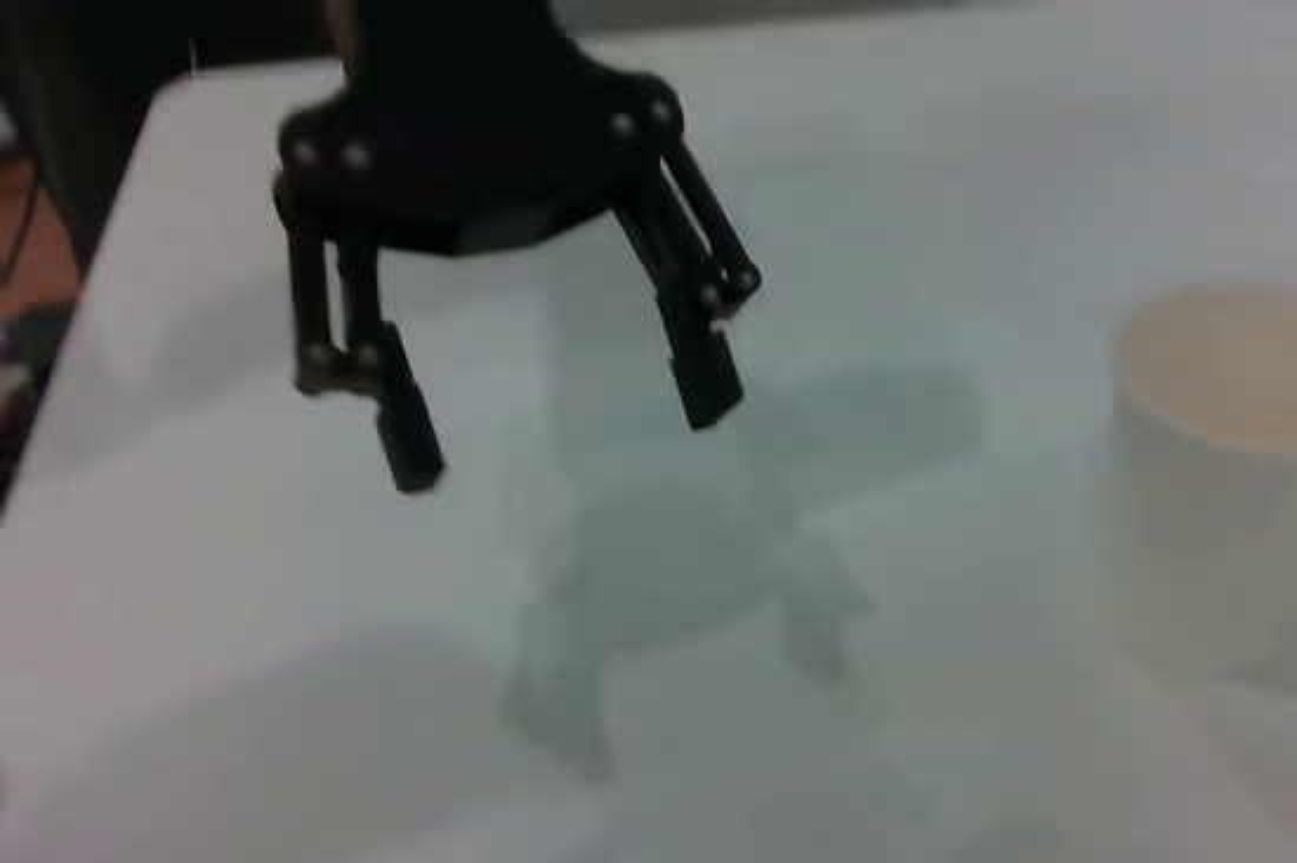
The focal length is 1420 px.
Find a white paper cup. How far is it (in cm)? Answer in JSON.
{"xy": [1203, 552], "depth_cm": 36.9}
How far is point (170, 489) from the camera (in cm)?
46.4
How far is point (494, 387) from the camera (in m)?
0.502
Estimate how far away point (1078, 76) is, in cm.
68.3
